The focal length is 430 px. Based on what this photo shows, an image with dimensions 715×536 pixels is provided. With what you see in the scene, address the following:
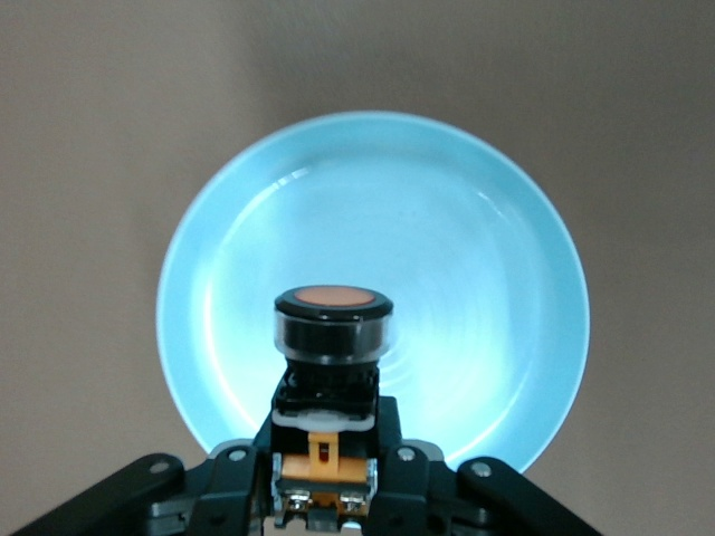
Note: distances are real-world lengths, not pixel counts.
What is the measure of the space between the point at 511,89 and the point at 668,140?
73 millimetres

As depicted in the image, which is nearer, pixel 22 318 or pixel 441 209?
pixel 441 209

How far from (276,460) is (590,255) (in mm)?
163

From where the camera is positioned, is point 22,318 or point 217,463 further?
point 22,318

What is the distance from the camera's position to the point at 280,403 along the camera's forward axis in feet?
0.38

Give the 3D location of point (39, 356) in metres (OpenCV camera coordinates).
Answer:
(-0.161, 0.042, 0.215)

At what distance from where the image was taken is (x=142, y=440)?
0.22 meters

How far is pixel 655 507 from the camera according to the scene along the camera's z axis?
217 mm

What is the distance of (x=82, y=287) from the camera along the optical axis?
8.22 inches

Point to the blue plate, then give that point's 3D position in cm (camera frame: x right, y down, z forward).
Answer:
(447, 223), at (3.8, -2.1, 19.0)

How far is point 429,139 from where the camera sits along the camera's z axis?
0.582ft

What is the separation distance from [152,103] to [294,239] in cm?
8.9

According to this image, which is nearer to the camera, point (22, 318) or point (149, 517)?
point (149, 517)

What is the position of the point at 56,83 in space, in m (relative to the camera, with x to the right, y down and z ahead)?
(-0.137, -0.085, 0.193)

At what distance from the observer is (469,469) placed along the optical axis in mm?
110

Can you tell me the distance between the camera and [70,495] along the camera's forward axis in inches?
8.97

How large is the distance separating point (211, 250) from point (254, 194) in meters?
0.03

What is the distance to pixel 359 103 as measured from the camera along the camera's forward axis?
19.0cm
